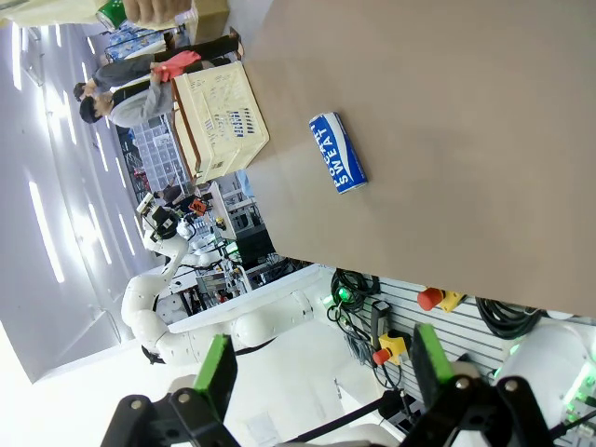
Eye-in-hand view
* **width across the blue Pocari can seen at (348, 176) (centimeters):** 4.8
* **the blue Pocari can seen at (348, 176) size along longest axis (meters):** 0.127
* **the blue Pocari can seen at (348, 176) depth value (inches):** 20.1
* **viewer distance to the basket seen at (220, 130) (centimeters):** 79.4
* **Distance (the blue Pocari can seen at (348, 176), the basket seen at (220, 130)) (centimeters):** 42.8
